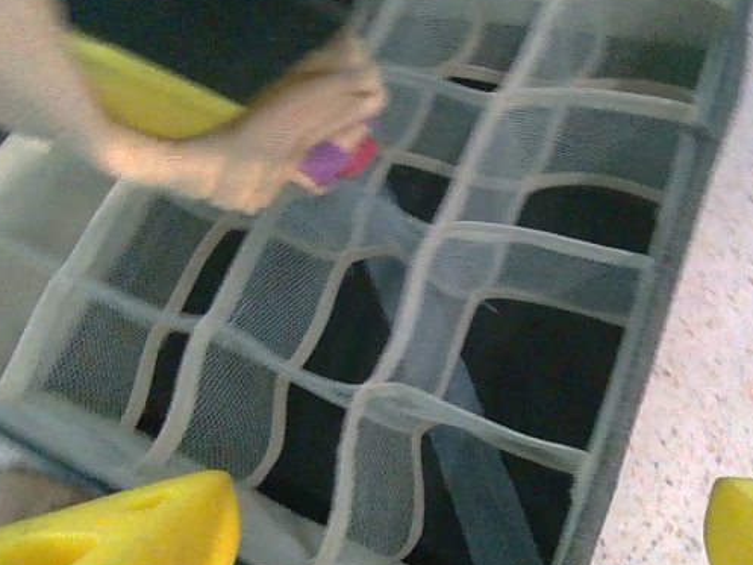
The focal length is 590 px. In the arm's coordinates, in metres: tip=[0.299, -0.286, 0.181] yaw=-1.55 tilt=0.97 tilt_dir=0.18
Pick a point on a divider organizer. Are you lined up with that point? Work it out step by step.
Divider organizer: at (424, 452)
Going straight down, the gripper lands at: (567, 562)
Offset right in the image ≈ -0.061 m
Offset up in the image ≈ 0.047 m
Image right, in the arm's axes = (cos(yaw), sin(yaw)) = (cos(-1.55), sin(-1.55)) = (0.021, -1.000)
Image up, in the arm's axes = (-sin(yaw), cos(yaw)) = (1.000, 0.021)
Move = offset right × image right + offset up × image up = -0.061 × (0.021, -1.000) + 0.047 × (1.000, 0.021) = (0.046, 0.062) m
Goal = tip + move = (0.299, -0.286) + (0.046, 0.062) = (0.345, -0.224) m
Length of the move = √(0.046² + 0.062²) = 0.077 m
Lined up (within 0.02 m)? 0.077 ≥ 0.02, so no
